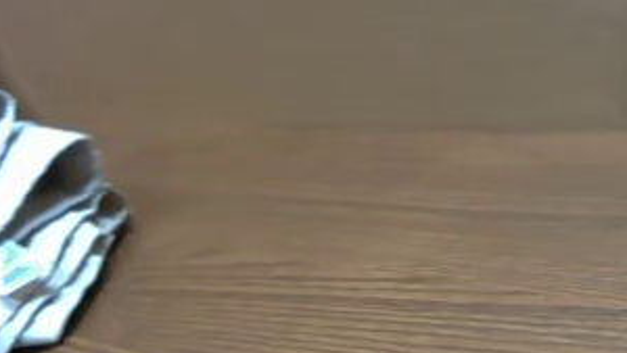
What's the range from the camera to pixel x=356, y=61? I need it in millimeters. Around 702 millimeters.
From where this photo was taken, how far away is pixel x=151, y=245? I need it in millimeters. 584 millimeters.
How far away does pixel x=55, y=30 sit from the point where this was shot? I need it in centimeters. Pixel x=55, y=30 sits about 91.6 centimeters away.
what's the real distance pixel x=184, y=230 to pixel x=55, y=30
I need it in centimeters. It's about 44.5 centimeters.
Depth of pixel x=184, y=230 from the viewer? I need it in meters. Around 0.600 meters.
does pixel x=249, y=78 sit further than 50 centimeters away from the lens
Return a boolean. True
